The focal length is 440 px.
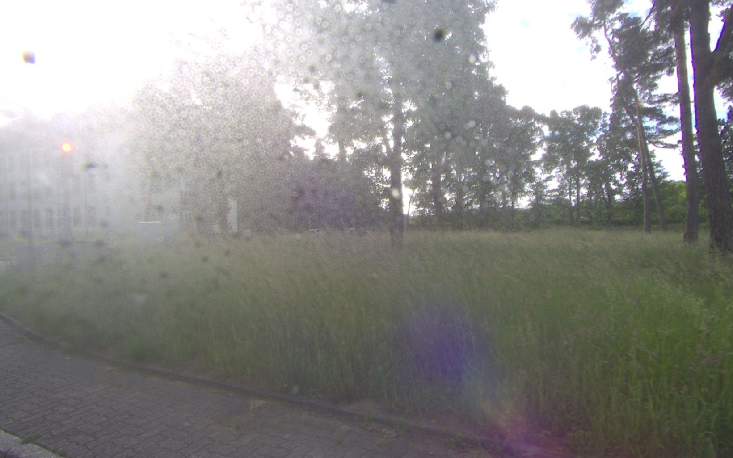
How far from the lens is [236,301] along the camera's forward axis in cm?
485

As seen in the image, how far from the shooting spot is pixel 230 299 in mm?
4874

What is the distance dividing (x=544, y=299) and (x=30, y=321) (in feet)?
22.8

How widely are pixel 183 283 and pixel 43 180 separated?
61842mm

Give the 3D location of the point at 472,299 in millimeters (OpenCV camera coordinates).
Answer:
(1026, 653, 4243)

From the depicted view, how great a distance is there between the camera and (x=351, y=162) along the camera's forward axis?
65.3ft

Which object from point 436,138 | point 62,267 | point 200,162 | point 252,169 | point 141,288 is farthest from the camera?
point 252,169

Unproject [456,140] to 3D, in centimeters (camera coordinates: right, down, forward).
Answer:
(379, -362, 1866)

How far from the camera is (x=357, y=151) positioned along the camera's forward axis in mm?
19662

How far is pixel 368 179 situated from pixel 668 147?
38029 millimetres

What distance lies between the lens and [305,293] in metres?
4.12

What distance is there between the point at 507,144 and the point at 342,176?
32.9 meters

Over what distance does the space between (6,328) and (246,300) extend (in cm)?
425

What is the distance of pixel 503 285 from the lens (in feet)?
12.7

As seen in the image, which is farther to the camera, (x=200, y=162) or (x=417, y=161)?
(x=417, y=161)

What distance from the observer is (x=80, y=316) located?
5.52 metres

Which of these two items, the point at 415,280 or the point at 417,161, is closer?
the point at 415,280

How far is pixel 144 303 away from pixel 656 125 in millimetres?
54076

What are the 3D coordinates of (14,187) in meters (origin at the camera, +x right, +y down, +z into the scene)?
(-46.52, -5.24, 57.37)

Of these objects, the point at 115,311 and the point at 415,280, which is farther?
the point at 115,311

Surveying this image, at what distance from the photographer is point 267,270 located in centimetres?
507

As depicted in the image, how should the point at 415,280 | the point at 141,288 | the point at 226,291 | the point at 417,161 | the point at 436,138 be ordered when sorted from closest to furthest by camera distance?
the point at 415,280
the point at 226,291
the point at 141,288
the point at 436,138
the point at 417,161

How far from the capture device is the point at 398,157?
64.4 ft
